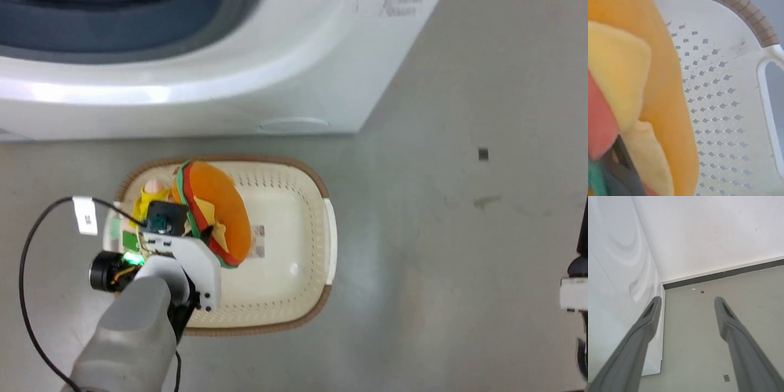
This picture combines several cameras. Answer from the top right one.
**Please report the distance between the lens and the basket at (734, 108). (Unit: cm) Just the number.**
26.8

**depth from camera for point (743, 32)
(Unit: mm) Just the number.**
235

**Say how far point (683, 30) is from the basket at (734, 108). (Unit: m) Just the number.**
0.089

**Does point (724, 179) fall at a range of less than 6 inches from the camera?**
no

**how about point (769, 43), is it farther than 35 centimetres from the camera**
no

